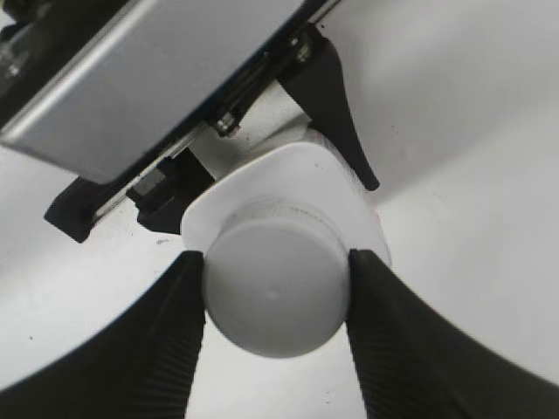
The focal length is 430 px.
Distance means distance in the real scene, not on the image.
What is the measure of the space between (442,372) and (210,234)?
8.2cm

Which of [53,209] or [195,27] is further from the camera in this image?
[53,209]

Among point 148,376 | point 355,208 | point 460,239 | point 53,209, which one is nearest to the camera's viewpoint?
point 148,376

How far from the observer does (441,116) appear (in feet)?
0.69

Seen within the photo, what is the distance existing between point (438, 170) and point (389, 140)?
29mm

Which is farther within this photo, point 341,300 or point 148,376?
point 341,300

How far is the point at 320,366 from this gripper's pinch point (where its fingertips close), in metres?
0.15

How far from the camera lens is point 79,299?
0.835ft

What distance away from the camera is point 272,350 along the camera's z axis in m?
0.11

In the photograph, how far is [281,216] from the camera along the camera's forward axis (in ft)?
0.35

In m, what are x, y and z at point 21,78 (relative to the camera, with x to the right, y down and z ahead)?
(-0.047, -0.021, 0.079)

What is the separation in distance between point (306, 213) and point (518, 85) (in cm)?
14.9

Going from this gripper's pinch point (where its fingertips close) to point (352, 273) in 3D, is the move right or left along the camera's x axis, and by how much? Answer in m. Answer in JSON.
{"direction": "right", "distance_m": 0.019}

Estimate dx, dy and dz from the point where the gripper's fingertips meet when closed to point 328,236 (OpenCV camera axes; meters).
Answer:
(0.013, -0.015, -0.013)

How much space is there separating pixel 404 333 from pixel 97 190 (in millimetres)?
139

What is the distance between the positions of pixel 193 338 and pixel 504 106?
0.591 feet

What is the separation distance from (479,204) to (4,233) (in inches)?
10.34

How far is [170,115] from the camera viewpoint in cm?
8.7

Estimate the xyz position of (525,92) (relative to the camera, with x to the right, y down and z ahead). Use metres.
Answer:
(0.115, -0.048, 0.203)

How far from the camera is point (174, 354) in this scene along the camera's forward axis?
8.8 cm

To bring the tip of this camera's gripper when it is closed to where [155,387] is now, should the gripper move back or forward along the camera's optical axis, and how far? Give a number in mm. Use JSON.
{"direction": "back", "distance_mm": 46}

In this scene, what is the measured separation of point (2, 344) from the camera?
266 millimetres

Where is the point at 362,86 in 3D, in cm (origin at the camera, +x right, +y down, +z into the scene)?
(4.0, -5.3, 21.2)

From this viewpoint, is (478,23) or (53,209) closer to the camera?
(53,209)

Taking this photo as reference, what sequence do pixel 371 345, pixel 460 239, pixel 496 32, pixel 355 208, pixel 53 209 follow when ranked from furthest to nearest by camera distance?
pixel 460 239, pixel 496 32, pixel 53 209, pixel 355 208, pixel 371 345

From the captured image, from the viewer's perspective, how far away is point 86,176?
90 millimetres

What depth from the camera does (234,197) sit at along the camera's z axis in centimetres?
12.9
